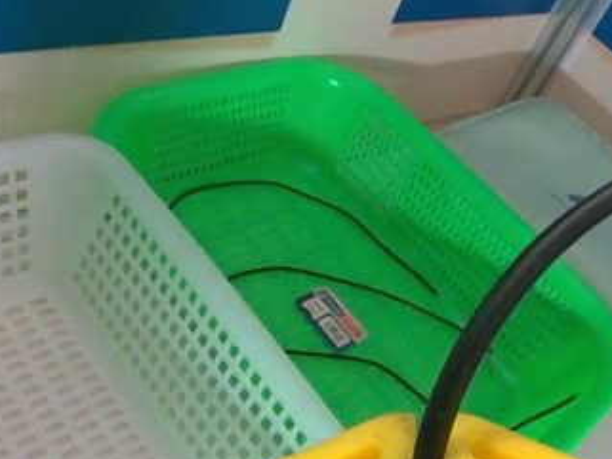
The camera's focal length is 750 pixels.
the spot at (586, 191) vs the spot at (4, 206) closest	the spot at (4, 206)
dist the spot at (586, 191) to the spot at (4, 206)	48 cm
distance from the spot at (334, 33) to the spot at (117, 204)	27 cm
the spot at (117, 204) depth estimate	48 cm
